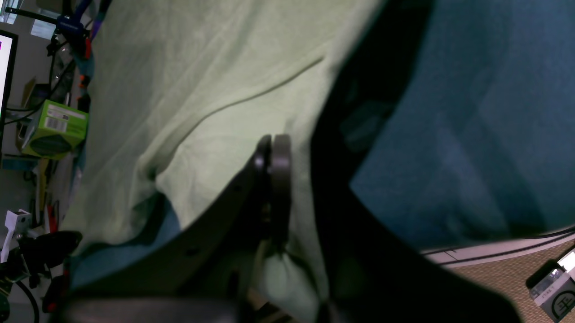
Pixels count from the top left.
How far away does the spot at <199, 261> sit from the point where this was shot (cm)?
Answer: 5.3 centimeters
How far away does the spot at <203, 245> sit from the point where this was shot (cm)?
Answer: 5.9 centimeters
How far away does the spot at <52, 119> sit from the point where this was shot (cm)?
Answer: 52.3 centimeters
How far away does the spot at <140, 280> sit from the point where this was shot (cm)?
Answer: 4.8 centimeters
